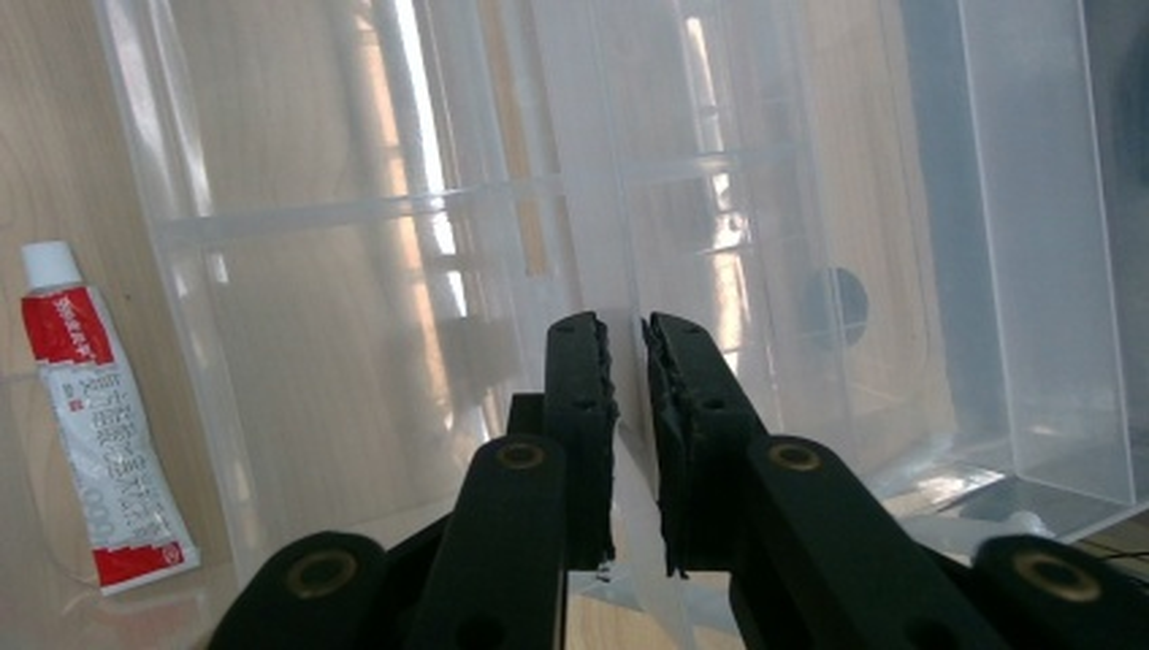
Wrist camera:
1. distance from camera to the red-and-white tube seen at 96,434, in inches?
8.7 inches.
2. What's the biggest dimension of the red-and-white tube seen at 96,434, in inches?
5.4 inches.
